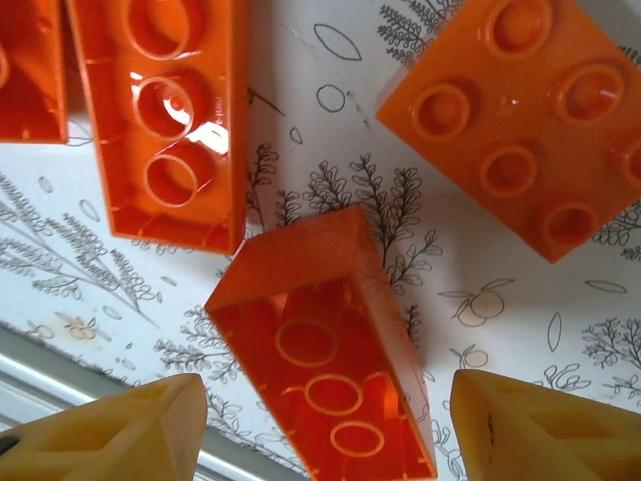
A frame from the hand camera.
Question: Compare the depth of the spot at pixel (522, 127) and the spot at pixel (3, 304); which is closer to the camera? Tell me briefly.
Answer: The spot at pixel (522, 127), by the look of it.

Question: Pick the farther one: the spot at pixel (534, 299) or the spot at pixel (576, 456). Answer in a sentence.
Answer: The spot at pixel (534, 299) is the more distant one.

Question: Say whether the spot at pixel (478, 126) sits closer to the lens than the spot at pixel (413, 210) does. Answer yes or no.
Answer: yes

